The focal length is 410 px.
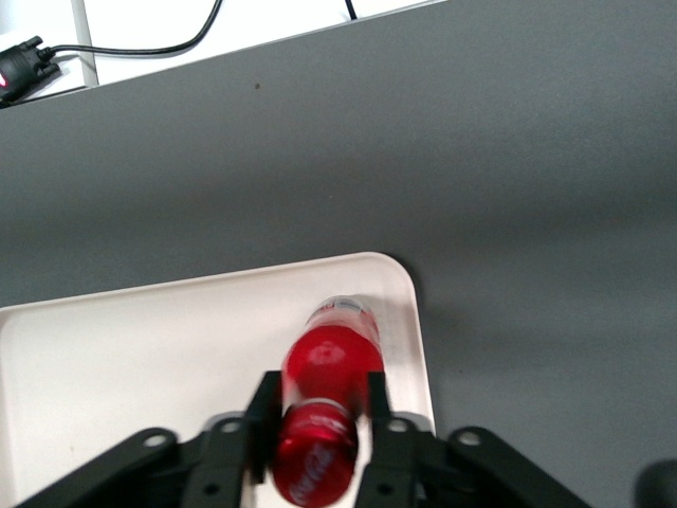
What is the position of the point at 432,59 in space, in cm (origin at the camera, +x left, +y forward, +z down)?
(-6.9, 31.3, -15.0)

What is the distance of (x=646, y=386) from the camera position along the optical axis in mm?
293

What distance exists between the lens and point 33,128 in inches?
13.68

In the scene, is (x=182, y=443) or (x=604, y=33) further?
(x=604, y=33)

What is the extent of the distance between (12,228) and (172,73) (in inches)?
7.59

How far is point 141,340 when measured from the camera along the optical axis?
0.334 m

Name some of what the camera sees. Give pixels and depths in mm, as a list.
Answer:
- tray (138, 350): 334 mm
- bottle (332, 365): 152 mm

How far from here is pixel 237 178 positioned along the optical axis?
32.7cm

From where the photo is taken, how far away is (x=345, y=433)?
11.4cm

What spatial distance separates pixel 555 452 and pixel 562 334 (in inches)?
3.43

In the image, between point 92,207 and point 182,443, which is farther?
point 92,207

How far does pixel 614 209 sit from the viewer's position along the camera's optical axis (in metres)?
0.297

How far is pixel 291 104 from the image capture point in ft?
1.063

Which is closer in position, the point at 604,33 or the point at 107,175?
the point at 604,33

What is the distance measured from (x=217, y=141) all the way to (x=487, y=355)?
27.0cm

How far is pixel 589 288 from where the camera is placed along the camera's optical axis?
0.979 feet

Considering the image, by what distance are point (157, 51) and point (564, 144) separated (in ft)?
1.110

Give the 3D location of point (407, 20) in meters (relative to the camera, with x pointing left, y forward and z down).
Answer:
(-0.050, 0.315, -0.183)
